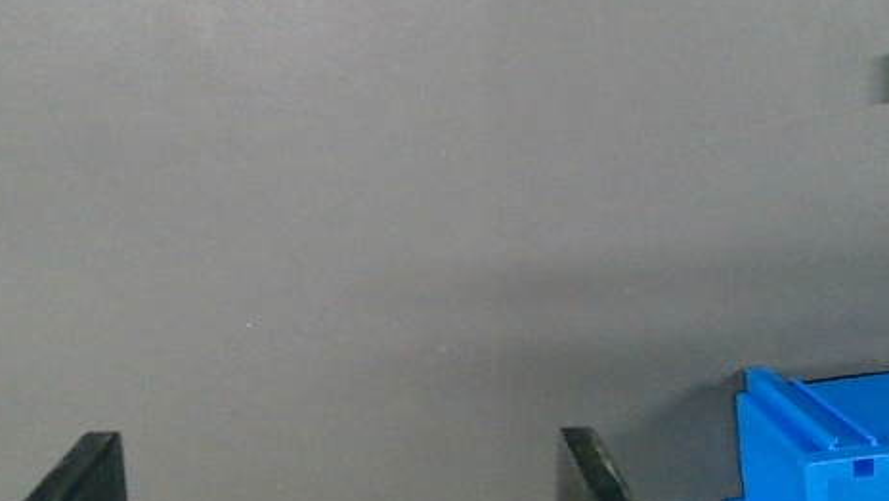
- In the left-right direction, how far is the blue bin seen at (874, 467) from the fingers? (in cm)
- Approximately 31.4 cm to the right.
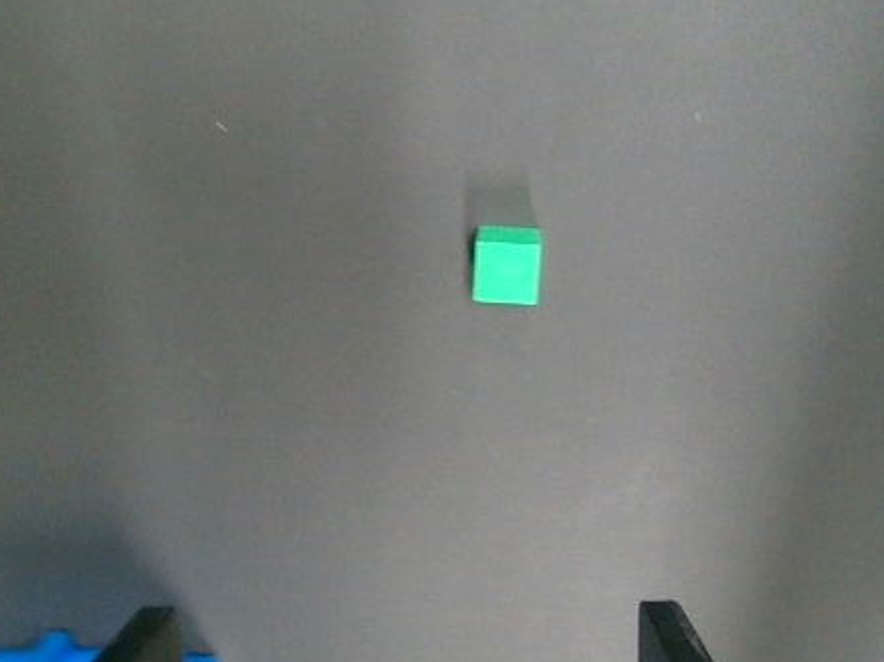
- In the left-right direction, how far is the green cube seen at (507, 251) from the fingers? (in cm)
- Approximately 3.5 cm to the right.
